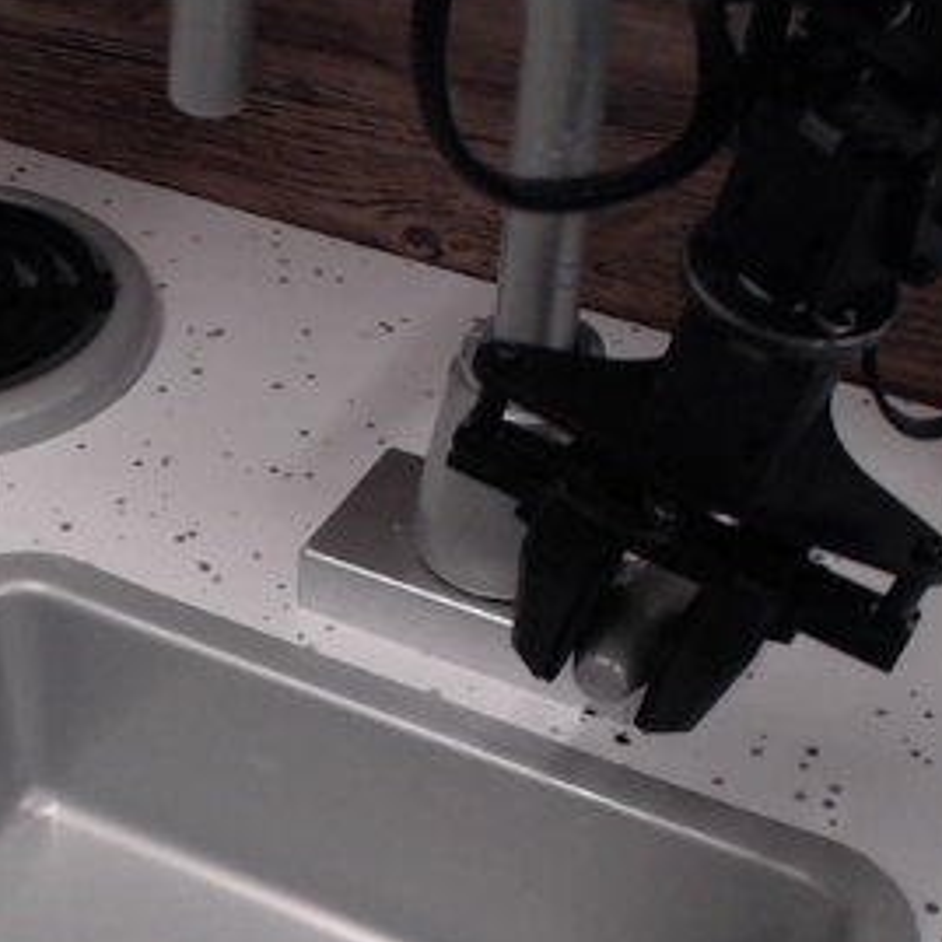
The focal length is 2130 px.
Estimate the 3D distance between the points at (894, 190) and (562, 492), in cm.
9.4
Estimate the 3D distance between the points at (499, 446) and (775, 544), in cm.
6.0
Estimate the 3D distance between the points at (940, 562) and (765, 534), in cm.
3.8
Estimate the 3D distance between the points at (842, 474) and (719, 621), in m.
0.04
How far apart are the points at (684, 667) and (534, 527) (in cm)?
4.3
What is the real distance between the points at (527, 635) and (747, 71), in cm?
13.2
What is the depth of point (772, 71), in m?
0.38
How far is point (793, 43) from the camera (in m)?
0.38
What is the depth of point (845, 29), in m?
0.31
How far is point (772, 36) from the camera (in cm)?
36.6
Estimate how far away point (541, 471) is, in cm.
44.1
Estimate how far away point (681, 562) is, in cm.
43.9
